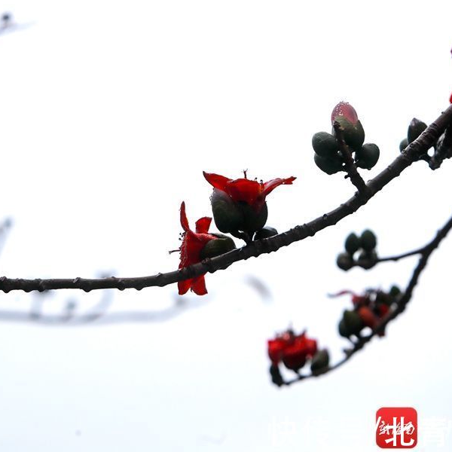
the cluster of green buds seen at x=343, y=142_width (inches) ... 2.4
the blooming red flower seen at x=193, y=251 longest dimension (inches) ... 3.2
